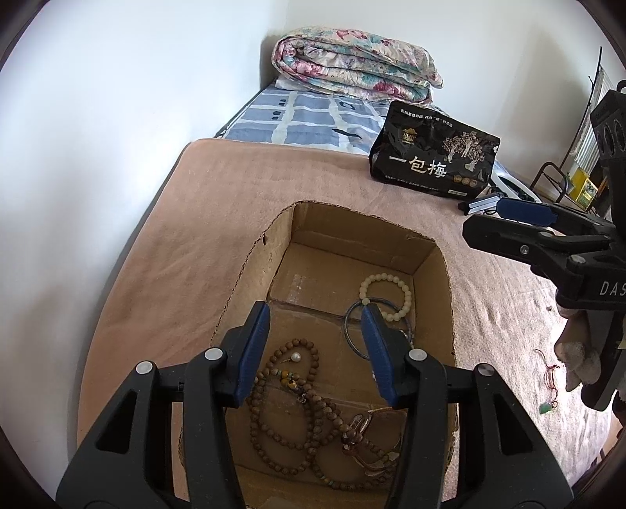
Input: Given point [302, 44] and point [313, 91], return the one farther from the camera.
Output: point [313, 91]
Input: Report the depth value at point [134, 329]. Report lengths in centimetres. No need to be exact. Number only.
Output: 18
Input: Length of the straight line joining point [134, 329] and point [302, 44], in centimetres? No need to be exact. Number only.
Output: 100
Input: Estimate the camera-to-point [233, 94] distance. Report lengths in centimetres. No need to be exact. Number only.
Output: 57
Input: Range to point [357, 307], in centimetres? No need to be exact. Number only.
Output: 23
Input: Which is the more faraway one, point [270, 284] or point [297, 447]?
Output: point [270, 284]
